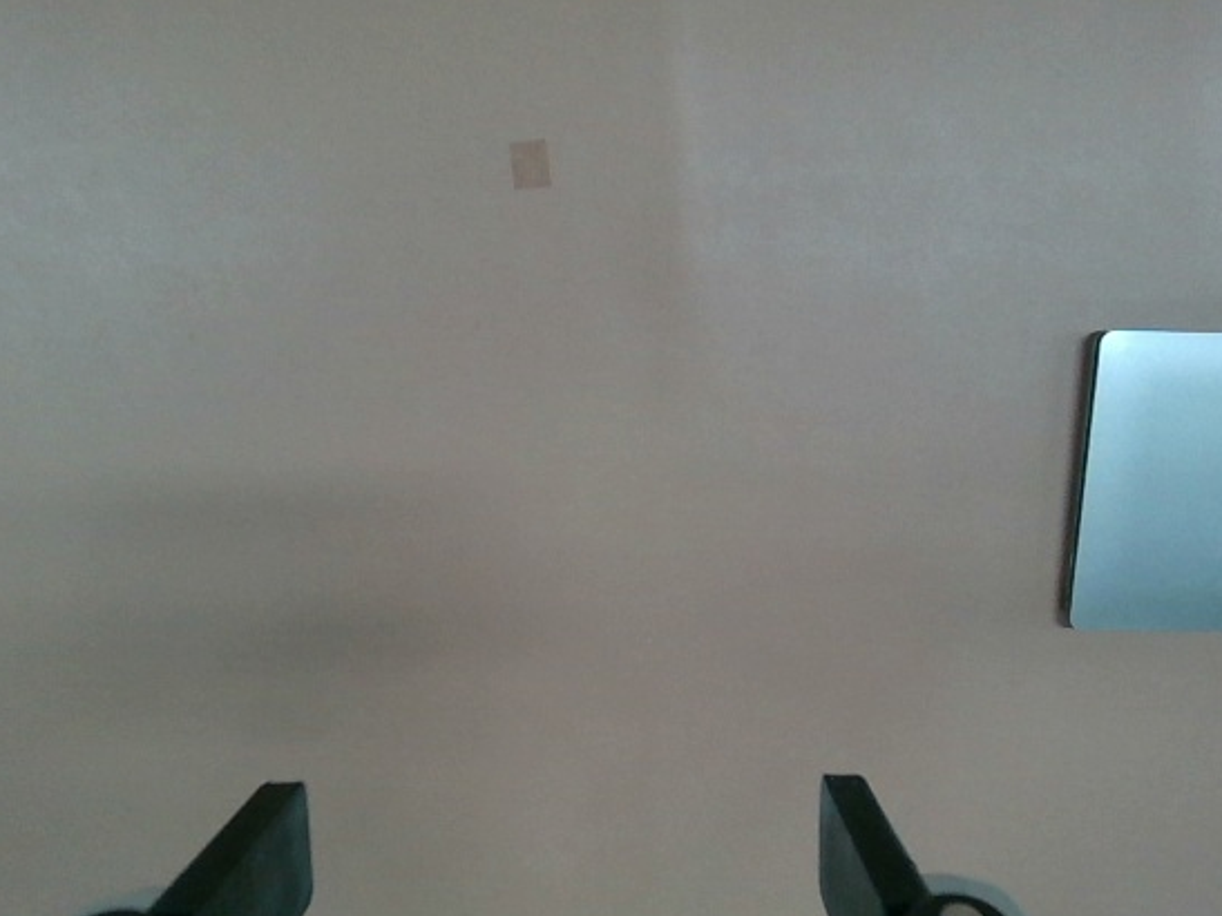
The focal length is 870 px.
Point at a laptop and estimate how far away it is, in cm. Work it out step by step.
Location: (1200, 512)
Edges: (1197, 334), (1197, 628)
Apparent span = 628 - 334 = 294 px
True span ~ 20.9 cm
Depth = focal length * true span / apparent span = 870 * 20.9 / 294 = 61.8 cm
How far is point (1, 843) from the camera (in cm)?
62.1
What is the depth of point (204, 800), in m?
0.619
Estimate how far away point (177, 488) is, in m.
0.583
